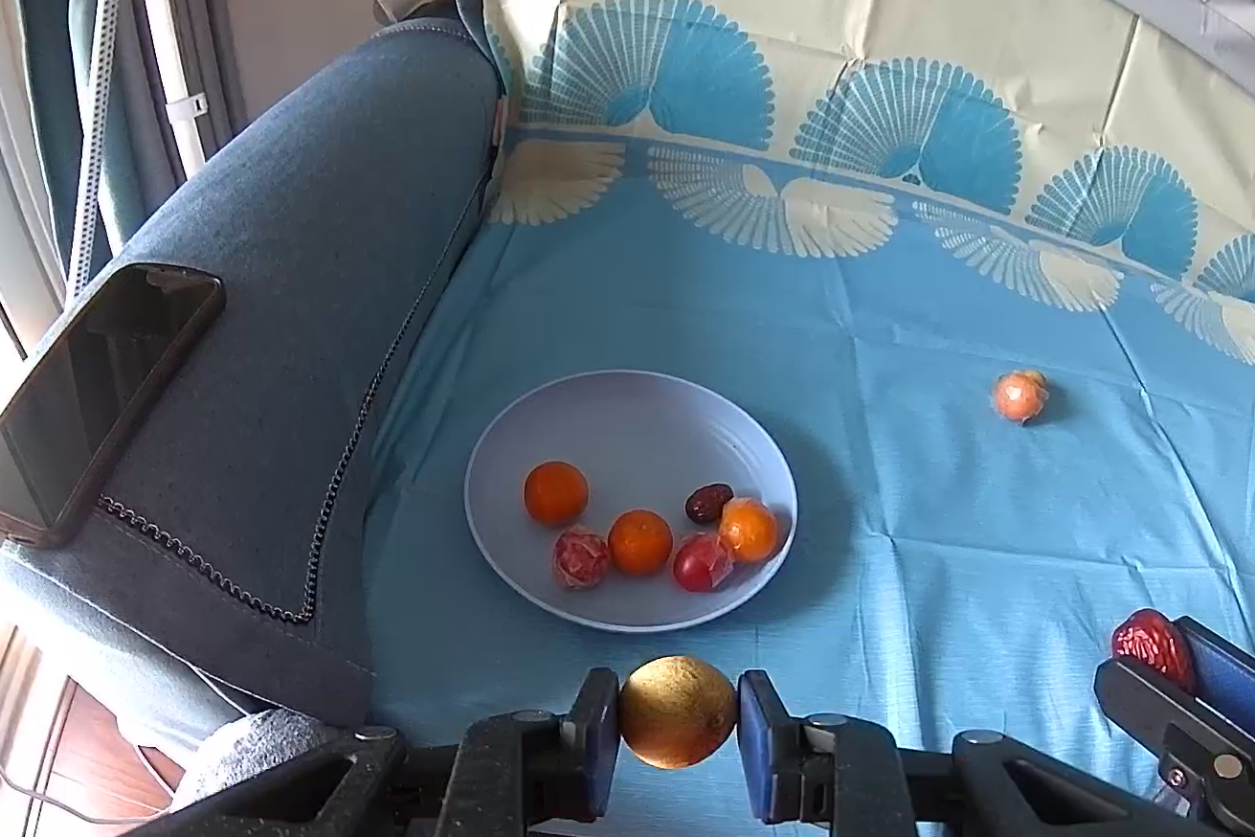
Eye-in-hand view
Give me the width of the pale plate, please. A rough figure will do. Use a full sentence.
The pale plate is roughly 20 cm across.
distance from the pale plate at column 608, row 421 to the black phone at column 91, row 402? A rough figure will do. Use a full sentence.
The 3D distance between the pale plate and the black phone comes to 32 cm.
distance from camera to the black phone? A rough figure will do. Use a full sentence.
The black phone lies at roughly 23 cm from the camera.
What's the spatial distance between the yellow-orange round fruit at column 677, row 711 and the patterned blue cloth at column 991, row 546? A rough figure will do. Use a full sentence.
The distance separating the yellow-orange round fruit and the patterned blue cloth is roughly 38 cm.
